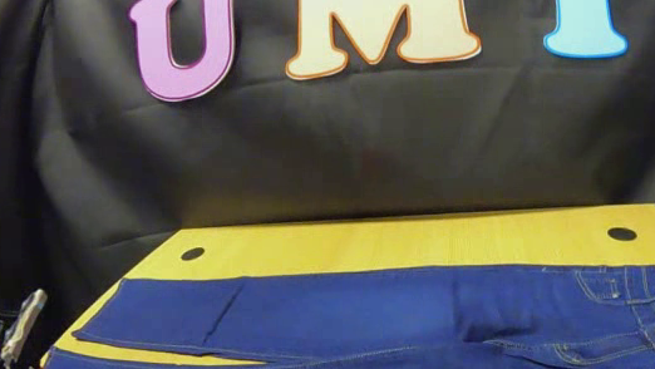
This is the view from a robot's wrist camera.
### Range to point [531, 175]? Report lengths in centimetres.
67.0 centimetres

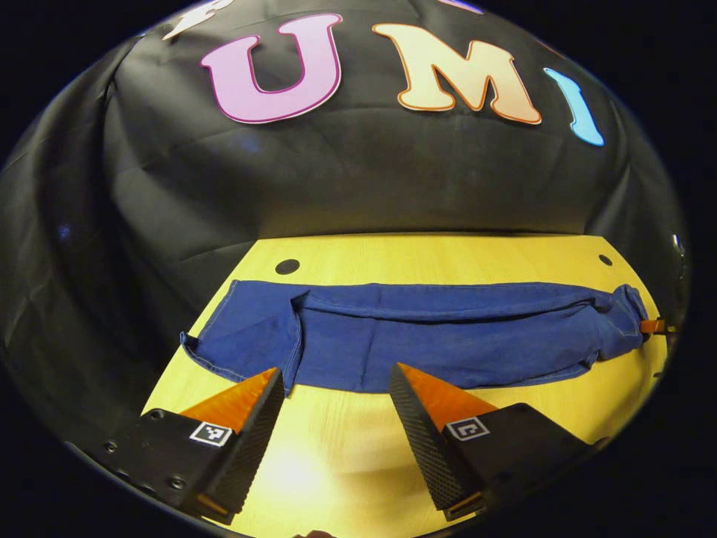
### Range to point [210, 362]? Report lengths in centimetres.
27.9 centimetres

